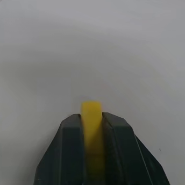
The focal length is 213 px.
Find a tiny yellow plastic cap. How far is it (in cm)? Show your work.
Pixel: (91, 115)
Endpoints: (90, 100), (95, 178)
Size in the image = sqrt((95 - 90)^2 + (178 - 100)^2) = 78 px
Actual size ≈ 3.2 cm
Depth = focal length * actual size / size in the image = 213 * 3.2 / 78 = 8.7 cm
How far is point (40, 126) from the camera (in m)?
0.103
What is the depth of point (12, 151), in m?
0.095
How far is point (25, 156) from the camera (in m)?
0.094
